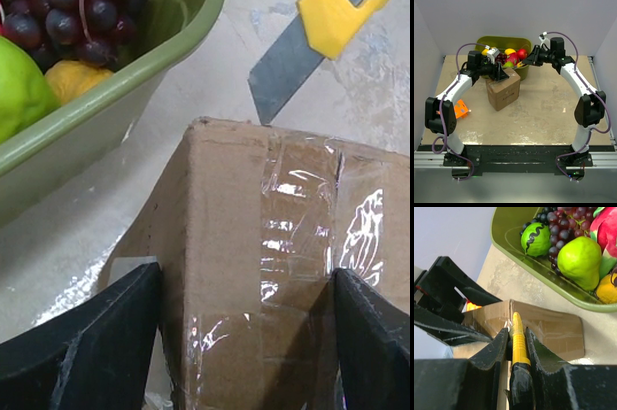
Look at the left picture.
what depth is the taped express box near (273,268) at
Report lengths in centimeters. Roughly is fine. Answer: About 13 cm
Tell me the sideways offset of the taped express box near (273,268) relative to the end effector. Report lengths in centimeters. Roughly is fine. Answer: Right: 1 cm
